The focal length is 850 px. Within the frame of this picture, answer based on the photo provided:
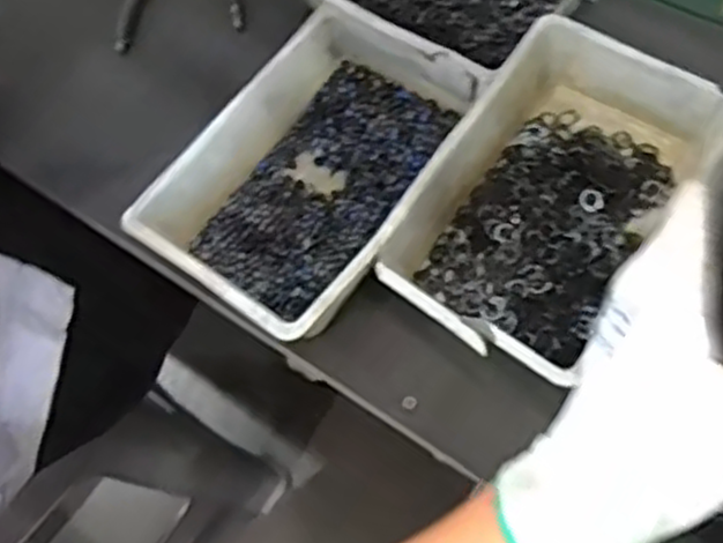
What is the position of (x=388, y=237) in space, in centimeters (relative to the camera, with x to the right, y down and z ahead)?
(1.6, -2.0, 48.5)

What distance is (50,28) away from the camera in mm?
732

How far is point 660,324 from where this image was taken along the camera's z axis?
0.965 feet

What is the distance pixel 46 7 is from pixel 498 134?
1.424ft

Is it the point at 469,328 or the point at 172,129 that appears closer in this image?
the point at 469,328

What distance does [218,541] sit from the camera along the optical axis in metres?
1.24

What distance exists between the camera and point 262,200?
57.1 centimetres

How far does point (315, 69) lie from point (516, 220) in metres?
0.18

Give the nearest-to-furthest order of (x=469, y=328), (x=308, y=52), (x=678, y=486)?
(x=678, y=486)
(x=469, y=328)
(x=308, y=52)

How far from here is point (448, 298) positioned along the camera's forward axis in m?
0.51

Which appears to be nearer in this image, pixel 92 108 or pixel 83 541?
pixel 92 108

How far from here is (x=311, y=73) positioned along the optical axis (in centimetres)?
59.1

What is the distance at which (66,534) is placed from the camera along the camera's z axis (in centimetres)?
132.8

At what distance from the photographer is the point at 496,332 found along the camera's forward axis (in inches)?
17.53

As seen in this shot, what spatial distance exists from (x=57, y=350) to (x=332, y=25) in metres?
0.35

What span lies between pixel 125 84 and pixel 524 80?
0.31 metres

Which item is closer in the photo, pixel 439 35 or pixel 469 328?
pixel 469 328

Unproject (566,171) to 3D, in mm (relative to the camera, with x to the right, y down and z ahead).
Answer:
(130, -63, 528)

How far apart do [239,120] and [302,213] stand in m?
0.07

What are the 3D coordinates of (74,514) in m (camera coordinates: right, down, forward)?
(-0.416, 0.354, 1.337)

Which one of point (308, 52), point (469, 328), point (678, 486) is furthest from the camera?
point (308, 52)

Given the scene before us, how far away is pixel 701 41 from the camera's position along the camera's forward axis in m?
0.58

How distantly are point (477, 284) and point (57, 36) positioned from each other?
17.42 inches
